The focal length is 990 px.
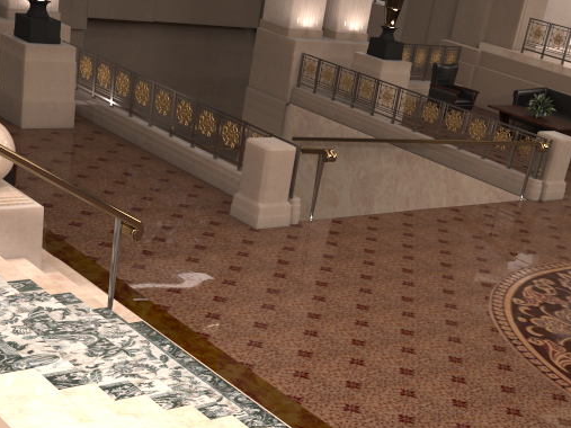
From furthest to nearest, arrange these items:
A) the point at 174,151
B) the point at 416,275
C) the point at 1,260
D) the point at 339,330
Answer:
the point at 174,151 → the point at 416,275 → the point at 339,330 → the point at 1,260

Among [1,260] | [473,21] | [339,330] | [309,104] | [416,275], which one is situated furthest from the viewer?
[473,21]

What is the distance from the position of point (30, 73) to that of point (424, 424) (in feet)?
24.3

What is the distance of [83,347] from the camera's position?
5.34 m

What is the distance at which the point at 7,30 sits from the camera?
13.3m

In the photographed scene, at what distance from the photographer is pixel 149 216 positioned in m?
9.92

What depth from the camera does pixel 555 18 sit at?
24984mm

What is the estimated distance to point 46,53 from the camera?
1224 centimetres

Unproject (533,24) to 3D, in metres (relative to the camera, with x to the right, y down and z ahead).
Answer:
(4.63, -3.47, 19.41)

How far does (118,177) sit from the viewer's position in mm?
11027

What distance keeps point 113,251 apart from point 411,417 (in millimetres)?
2349

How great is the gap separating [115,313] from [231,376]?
0.91m

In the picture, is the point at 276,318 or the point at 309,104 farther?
the point at 309,104

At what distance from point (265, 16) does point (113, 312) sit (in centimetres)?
1091

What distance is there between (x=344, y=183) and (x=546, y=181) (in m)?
3.56

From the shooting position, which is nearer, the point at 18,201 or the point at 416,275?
the point at 18,201

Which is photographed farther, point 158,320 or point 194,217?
point 194,217

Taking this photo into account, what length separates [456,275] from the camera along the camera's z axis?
977 cm

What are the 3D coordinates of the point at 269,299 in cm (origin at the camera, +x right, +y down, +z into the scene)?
(-13, 71, 837)

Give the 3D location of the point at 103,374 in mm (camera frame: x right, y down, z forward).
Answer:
(-942, 819, 5072)

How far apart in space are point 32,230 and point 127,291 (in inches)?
45.5

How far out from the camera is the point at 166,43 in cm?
2366

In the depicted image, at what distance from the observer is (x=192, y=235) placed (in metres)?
9.58
